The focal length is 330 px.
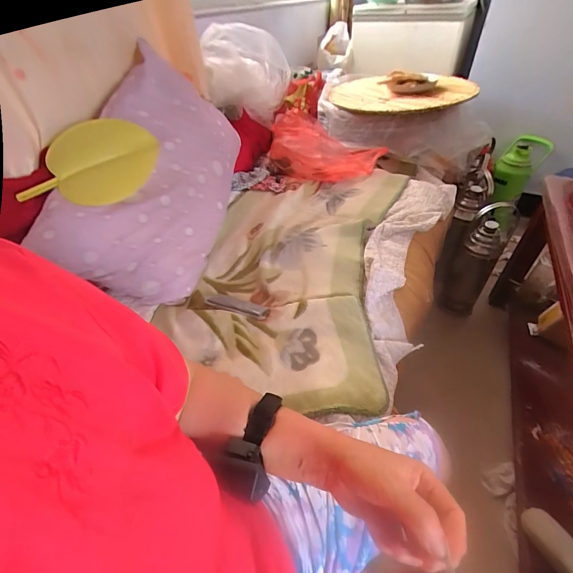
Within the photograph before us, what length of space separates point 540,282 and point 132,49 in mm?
1345

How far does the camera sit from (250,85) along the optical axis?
1.088 metres

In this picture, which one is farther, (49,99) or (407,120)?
(407,120)

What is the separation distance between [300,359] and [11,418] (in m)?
0.480

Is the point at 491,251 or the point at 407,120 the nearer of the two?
the point at 491,251

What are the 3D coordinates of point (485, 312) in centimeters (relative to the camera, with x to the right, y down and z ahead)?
(78.1, 10.3, 129.3)

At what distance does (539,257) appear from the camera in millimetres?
1050

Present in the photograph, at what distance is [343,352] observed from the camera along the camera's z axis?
0.620 meters

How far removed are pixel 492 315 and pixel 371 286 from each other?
0.842 metres

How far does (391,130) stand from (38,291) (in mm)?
1233

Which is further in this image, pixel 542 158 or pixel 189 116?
pixel 542 158

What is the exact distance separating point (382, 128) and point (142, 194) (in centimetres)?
86.2

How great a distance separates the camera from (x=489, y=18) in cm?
132.9

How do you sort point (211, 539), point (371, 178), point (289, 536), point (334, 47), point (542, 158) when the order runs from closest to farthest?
point (211, 539), point (289, 536), point (371, 178), point (542, 158), point (334, 47)

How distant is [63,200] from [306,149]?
2.257 feet

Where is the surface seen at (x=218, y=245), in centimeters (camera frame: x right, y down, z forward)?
(-18.3, -10.9, 88.7)

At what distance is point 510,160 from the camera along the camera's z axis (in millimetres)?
1440

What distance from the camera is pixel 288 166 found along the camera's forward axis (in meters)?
1.066

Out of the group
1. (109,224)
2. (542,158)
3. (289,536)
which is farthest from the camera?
(542,158)

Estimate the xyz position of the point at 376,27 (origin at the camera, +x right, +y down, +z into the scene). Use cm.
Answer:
(45.2, -129.7, 164.9)

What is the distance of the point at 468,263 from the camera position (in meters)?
1.117

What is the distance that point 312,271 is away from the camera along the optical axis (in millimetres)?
775

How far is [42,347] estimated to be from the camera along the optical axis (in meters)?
0.188
